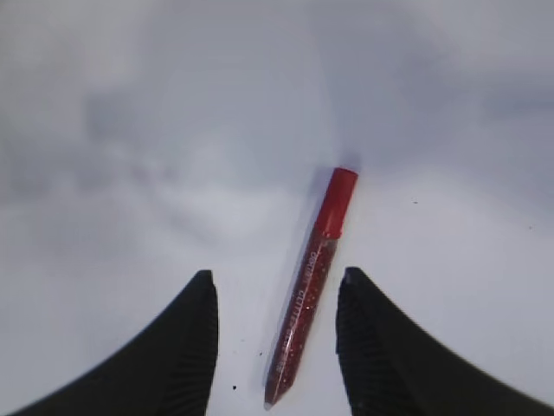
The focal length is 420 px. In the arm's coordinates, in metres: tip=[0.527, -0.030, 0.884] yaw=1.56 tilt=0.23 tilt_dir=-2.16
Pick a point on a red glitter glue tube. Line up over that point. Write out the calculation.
Red glitter glue tube: at (325, 233)
Spot straight below the gripper: (306, 187)
Offset right in the picture ~ 0.011 m
Offset up in the picture ~ -0.017 m
Picture right, in the arm's axes = (cos(yaw), sin(yaw)) = (cos(1.56), sin(1.56)) = (0.011, 1.000)
Picture up, in the arm's axes = (-sin(yaw), cos(yaw)) = (-1.000, 0.011)
Move = offset right * picture right + offset up * picture up = 0.011 * (0.011, 1.000) + (-0.017) * (-1.000, 0.011) = (0.017, 0.011) m
New position = tip + move = (0.527, -0.030) + (0.017, 0.011) = (0.544, -0.019) m
Distance to move = sqrt(0.017**2 + 0.011**2) = 0.02025 m
Lined up already (within 0.02 m)? 0.02025 >= 0.02, so no
